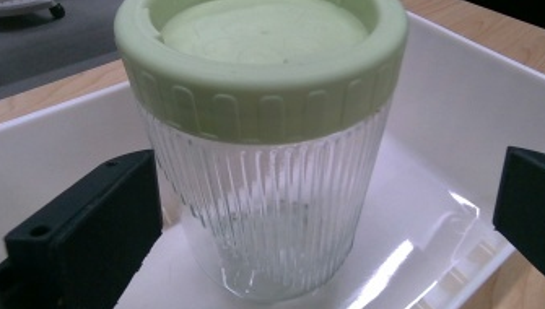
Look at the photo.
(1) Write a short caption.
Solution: Ribbed clear jar with a pale green lid in a white tray
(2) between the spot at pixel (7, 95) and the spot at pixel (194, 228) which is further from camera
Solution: spot at pixel (7, 95)
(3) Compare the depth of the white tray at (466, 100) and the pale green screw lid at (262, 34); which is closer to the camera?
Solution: pale green screw lid
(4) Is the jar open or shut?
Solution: The jar is shut.
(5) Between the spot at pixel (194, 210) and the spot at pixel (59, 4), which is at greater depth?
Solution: spot at pixel (59, 4)
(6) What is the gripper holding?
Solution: Nothing; its jaws are apart
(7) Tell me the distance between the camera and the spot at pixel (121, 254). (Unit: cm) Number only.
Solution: 7.6
